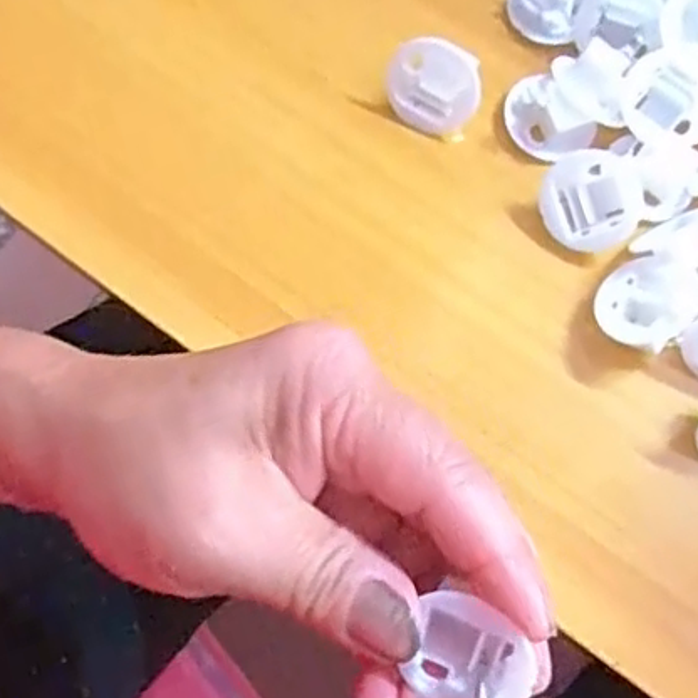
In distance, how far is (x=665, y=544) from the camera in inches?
11.40

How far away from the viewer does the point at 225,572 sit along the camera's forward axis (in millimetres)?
205

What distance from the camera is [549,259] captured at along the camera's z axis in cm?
31.3

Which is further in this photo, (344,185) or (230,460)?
(344,185)

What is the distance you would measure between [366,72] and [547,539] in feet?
0.573

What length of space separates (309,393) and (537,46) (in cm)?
19.4

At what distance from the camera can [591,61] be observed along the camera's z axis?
0.311 metres

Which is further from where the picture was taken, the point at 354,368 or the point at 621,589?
the point at 621,589

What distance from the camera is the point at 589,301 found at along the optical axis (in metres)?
0.306

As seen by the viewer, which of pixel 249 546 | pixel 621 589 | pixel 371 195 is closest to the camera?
pixel 249 546

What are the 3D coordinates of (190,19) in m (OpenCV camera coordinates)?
(-0.058, -0.120, 0.341)

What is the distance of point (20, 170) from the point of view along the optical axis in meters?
0.334

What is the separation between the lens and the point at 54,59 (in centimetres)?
34.0

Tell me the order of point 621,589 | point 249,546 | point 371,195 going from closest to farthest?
point 249,546 → point 621,589 → point 371,195

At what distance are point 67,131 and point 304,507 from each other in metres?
0.188

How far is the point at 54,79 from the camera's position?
1.113ft

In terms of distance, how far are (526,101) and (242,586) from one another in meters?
0.199

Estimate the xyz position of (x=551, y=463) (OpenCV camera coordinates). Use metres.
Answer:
(0.064, 0.036, 0.296)

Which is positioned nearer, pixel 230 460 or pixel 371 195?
pixel 230 460

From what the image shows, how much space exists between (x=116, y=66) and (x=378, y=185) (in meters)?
0.104

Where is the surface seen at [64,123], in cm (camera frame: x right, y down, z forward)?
(-10.0, -8.0, 33.5)

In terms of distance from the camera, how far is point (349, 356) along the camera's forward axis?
212mm

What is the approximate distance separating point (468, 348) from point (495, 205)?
53 mm
